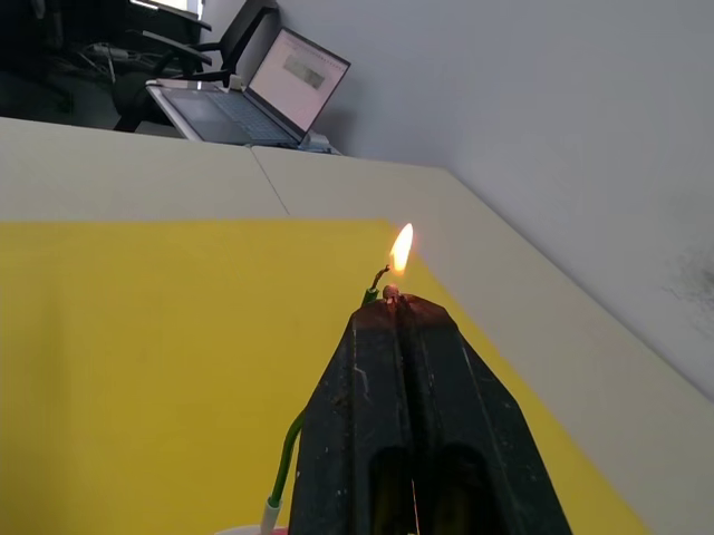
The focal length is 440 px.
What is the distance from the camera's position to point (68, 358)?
0.856 ft

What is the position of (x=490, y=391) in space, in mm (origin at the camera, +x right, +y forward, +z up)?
(21, 69, -20)

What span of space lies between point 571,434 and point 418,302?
0.361 meters

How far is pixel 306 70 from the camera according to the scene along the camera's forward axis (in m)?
1.120

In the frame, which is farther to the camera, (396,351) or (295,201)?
(295,201)

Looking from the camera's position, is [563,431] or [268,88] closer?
[563,431]

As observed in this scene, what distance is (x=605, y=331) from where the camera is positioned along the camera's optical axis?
555mm

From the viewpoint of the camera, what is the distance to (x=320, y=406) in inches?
2.56

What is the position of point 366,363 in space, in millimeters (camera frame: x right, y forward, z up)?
(2, 70, -16)

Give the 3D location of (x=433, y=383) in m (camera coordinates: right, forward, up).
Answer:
(0.012, 0.067, -0.018)

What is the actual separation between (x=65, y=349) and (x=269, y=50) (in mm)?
1131

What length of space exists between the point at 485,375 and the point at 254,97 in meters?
1.278

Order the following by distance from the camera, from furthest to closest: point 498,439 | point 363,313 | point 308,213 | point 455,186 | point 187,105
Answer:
point 187,105, point 455,186, point 308,213, point 363,313, point 498,439

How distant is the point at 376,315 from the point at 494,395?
0.026m

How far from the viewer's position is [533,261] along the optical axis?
25.79 inches

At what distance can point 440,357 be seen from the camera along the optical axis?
7.2cm

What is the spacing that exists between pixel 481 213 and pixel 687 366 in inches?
14.01

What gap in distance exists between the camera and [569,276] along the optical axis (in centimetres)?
65.5

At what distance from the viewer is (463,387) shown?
6.7 centimetres

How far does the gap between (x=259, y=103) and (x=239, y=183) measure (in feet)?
2.532

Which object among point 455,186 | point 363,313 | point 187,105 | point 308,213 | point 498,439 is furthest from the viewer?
point 187,105

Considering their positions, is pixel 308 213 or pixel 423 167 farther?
pixel 423 167

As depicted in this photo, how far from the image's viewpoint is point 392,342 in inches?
2.97
